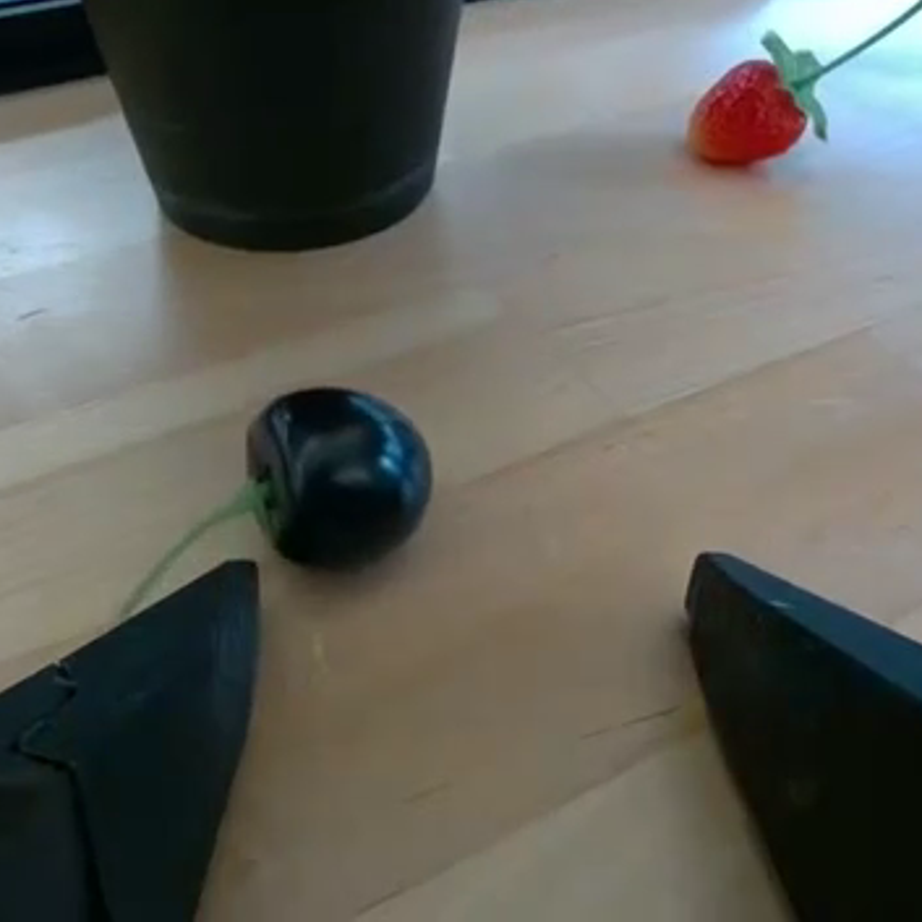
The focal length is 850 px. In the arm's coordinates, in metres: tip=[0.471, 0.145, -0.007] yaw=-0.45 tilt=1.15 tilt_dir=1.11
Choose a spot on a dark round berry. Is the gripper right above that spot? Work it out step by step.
Dark round berry: pixel (340, 474)
Where the gripper would land: (453, 631)
Offset right in the image ≈ -0.015 m
Offset up in the image ≈ 0.014 m
Image right, in the arm's axes = (cos(yaw), sin(yaw)) = (cos(-0.45), sin(-0.45)) = (0.900, -0.435)
Image up, in the arm's axes = (-sin(yaw), cos(yaw)) = (0.435, 0.900)
Move = offset right × image right + offset up × image up = -0.015 × (0.900, -0.435) + 0.014 × (0.435, 0.900) = (-0.007, 0.019) m
Goal = tip + move = (0.471, 0.145) + (-0.007, 0.019) = (0.464, 0.164) m
Length of the move = √((-0.007)² + 0.019²) = 0.02025 m
Lined up (within 0.02 m)? 0.02025 ≥ 0.02, so no
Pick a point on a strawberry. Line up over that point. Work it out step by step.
Strawberry: pixel (750, 113)
Where the gripper would land: (453, 631)
Offset right in the image ≈ 0.079 m
Offset up in the image ≈ 0.139 m
Image right, in the arm's axes = (cos(yaw), sin(yaw)) = (cos(-0.45), sin(-0.45)) = (0.900, -0.435)
Image up, in the arm's axes = (-sin(yaw), cos(yaw)) = (0.435, 0.900)
Move = offset right × image right + offset up × image up = 0.079 × (0.900, -0.435) + 0.139 × (0.435, 0.900) = (0.132, 0.091) m
Goal = tip + move = (0.471, 0.145) + (0.132, 0.091) = (0.603, 0.236) m
Length of the move = √(0.132² + 0.091²) = 0.160 m
Already lined up (within 0.02 m)? 0.160 ≥ 0.02, so no
